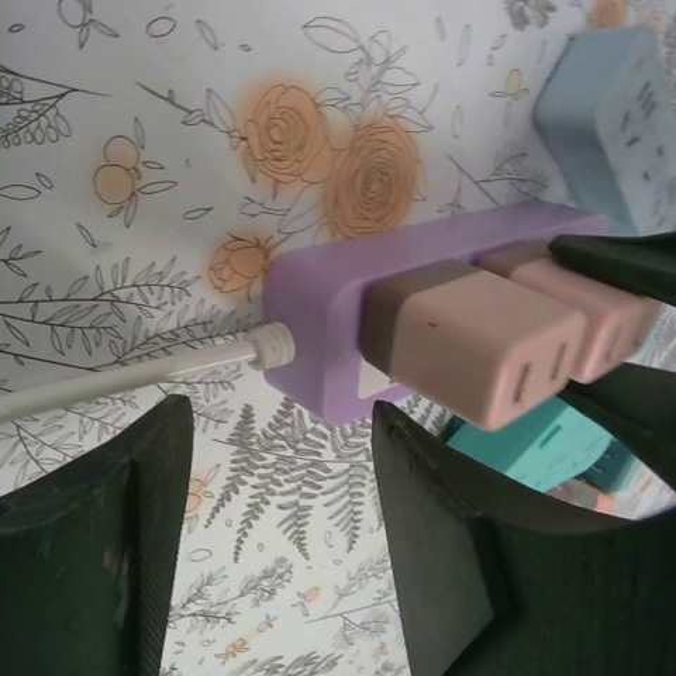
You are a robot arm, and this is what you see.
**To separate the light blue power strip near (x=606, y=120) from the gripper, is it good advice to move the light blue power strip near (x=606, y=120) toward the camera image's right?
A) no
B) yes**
B) yes

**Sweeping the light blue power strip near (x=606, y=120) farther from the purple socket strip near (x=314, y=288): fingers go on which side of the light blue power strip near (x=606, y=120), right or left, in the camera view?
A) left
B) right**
A) left

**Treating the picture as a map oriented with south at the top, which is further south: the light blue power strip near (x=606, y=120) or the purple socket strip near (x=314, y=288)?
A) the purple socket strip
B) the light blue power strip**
B) the light blue power strip

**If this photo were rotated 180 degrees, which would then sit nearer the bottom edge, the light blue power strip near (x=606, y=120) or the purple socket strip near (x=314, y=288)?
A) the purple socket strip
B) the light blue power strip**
B) the light blue power strip

